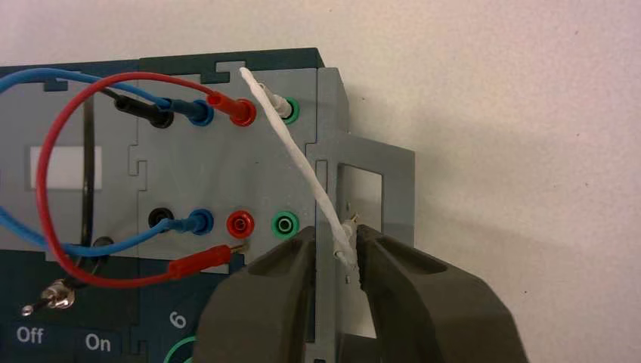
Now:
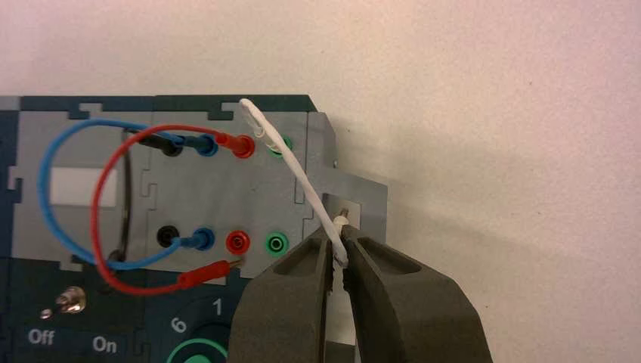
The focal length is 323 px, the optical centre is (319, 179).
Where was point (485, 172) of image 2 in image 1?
[521, 140]
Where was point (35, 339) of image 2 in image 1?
[24, 338]
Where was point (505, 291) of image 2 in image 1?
[546, 274]
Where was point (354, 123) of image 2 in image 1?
[368, 90]
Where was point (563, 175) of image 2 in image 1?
[615, 140]
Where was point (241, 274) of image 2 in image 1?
[245, 261]
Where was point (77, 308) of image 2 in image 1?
[66, 302]
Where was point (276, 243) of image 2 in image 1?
[284, 225]
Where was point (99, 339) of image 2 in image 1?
[92, 337]
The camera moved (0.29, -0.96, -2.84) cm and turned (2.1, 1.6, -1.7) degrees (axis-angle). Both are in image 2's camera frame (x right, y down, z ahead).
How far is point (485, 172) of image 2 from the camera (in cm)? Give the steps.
In image 1: (521, 140)
Lens distortion: small
Without the rotation = (521, 140) rotated by (-2.1, -1.6, 1.7) degrees = (509, 158)
Parallax in x = 509 - 485 = 24 px
Pixels from centre = 509 - 319 = 190 px
Depth = (focal length * move right - pixels from centre * move ahead) / parallax = (323 * 0.29 - 190 * (-2.84)) / 24 = (93.67 - (-539.6)) / 24 = 633.27 / 24 = 26.4 cm
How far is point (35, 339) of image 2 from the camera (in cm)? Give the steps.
In image 1: (24, 338)
Lens distortion: small
Without the rotation = (24, 338) rotated by (-2.1, -1.6, 1.7) degrees = (-4, 348)
Parallax in x = -4 - 35 = -39 px
Pixels from centre = -4 - 319 = -323 px
Depth = (focal length * move right - pixels from centre * move ahead) / parallax = (323 * 0.29 - (-323) * (-2.84)) / (-39) = (93.67 - 917.32) / (-39) = -823.65 / (-39) = 21.1 cm
